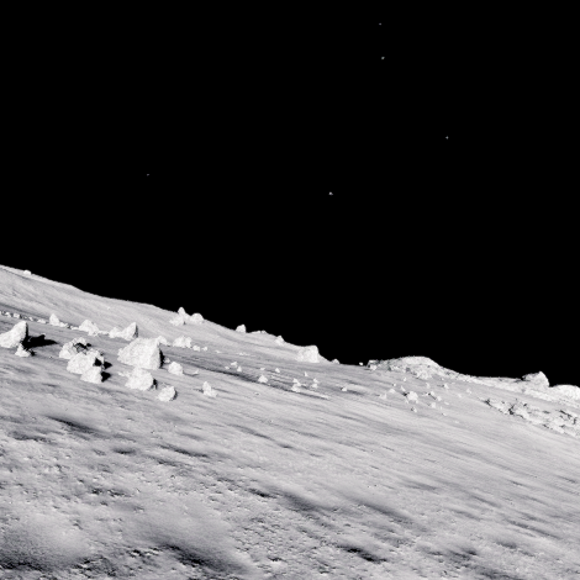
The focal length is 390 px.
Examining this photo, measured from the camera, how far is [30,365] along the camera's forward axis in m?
10.3

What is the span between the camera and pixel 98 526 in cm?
415

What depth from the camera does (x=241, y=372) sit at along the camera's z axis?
65.0ft

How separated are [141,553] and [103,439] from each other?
3179mm

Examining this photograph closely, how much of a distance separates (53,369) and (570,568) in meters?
12.2

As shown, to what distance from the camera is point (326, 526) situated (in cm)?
587

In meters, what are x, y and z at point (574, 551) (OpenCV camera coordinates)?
(5.48, 5.10, 8.13)

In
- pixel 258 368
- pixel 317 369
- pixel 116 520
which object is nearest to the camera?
pixel 116 520

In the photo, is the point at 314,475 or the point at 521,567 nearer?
the point at 521,567

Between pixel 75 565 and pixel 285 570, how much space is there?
222cm

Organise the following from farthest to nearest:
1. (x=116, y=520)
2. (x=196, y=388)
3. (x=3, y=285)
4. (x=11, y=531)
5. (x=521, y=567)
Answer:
(x=3, y=285) > (x=196, y=388) > (x=521, y=567) > (x=116, y=520) > (x=11, y=531)

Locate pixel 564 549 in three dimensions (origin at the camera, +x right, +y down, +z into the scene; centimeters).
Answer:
(523, 502, 803)

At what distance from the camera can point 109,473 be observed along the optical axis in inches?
215

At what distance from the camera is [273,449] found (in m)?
8.84

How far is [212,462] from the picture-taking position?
7040 mm

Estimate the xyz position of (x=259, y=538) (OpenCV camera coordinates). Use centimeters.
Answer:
(-40, 314, 493)

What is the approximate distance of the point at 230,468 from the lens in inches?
275

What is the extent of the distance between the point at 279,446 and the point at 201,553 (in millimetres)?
5117

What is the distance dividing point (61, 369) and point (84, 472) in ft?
22.0

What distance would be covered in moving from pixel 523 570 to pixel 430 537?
141cm

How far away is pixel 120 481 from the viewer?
5.30 metres

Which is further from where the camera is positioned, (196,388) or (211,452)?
(196,388)

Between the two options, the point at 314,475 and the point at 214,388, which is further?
the point at 214,388
